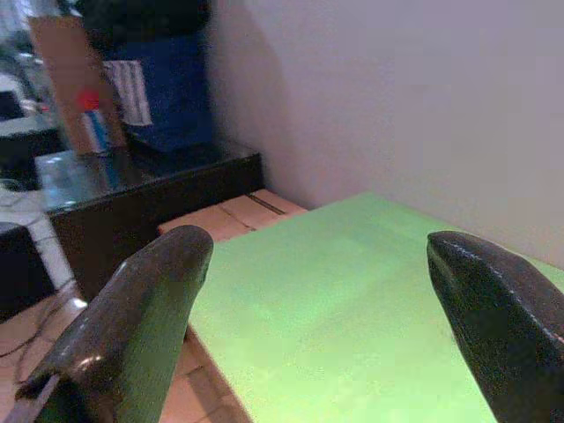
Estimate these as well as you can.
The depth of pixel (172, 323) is 78 millimeters.
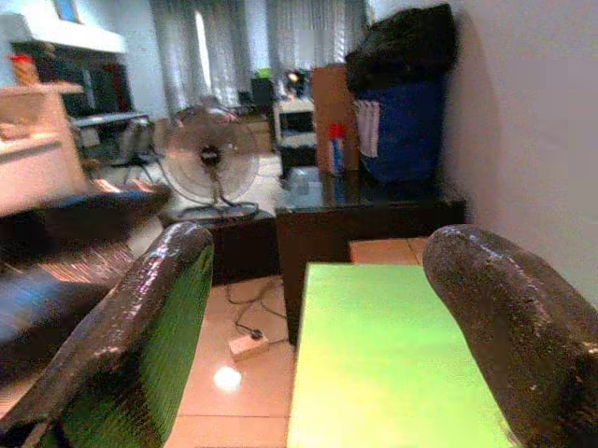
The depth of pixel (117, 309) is 63 millimeters.
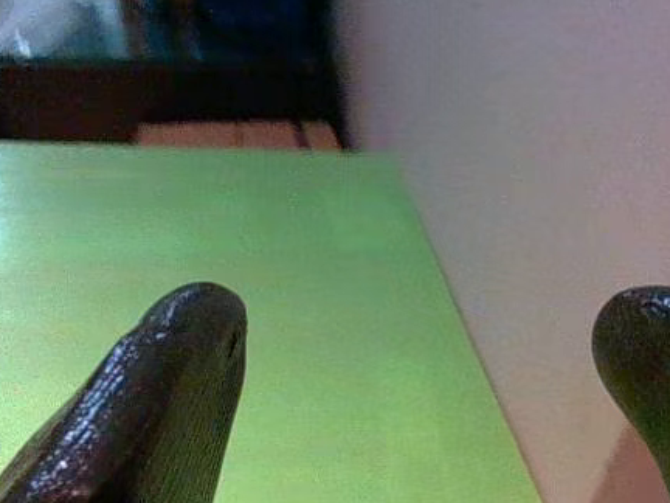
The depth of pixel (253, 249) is 531 millimeters.
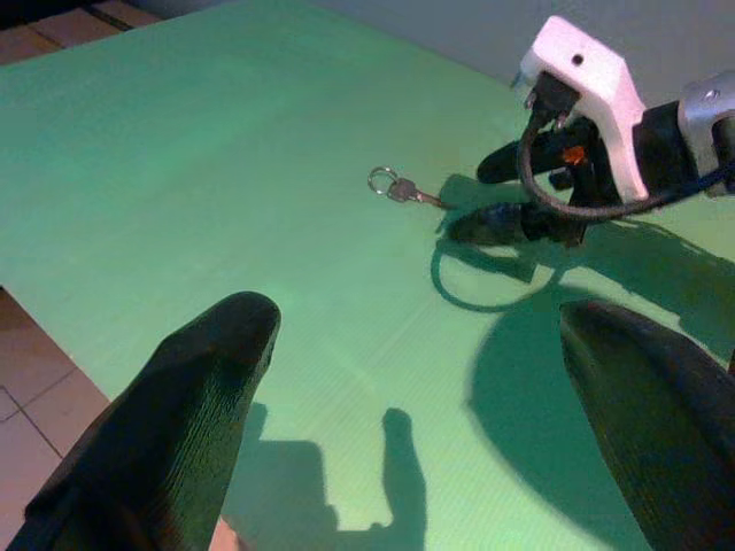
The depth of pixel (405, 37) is 491 millimeters.
